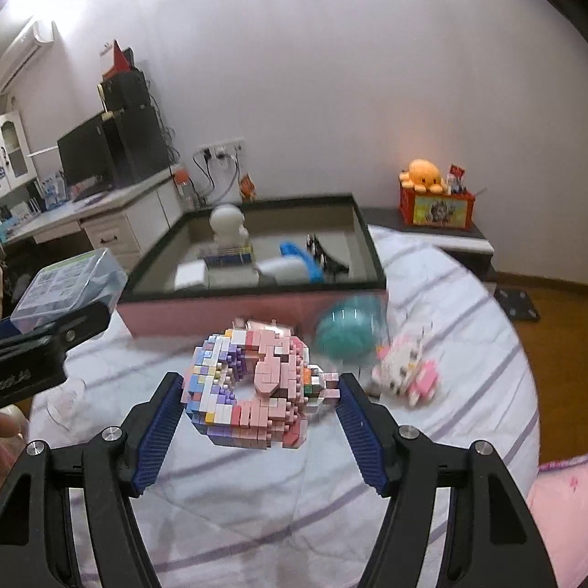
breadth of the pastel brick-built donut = 2.4 in
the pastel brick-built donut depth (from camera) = 4.0 in
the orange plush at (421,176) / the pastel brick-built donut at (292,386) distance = 45.8 in
